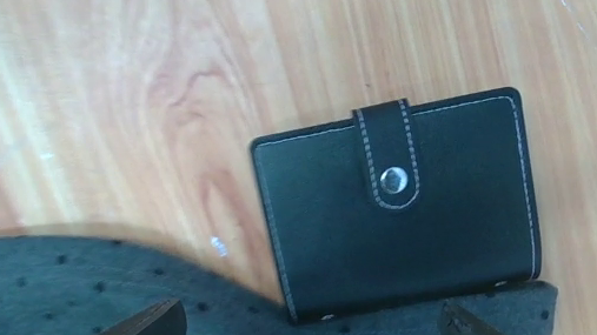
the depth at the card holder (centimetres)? 19.0 centimeters
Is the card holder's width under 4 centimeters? nope
